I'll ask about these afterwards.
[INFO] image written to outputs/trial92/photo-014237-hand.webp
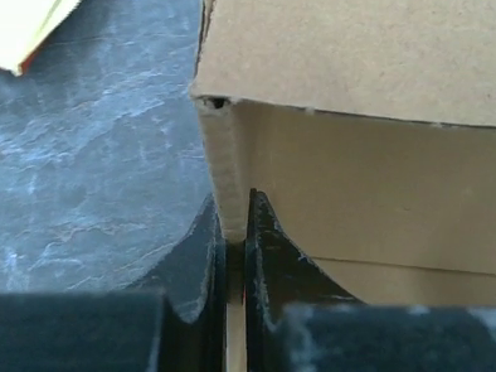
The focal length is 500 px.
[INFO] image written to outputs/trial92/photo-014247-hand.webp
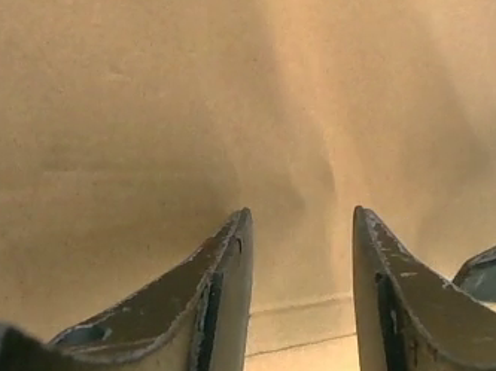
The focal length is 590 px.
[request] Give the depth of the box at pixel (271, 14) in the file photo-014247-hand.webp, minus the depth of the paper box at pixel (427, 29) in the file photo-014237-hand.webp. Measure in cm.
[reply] 7.6 centimeters
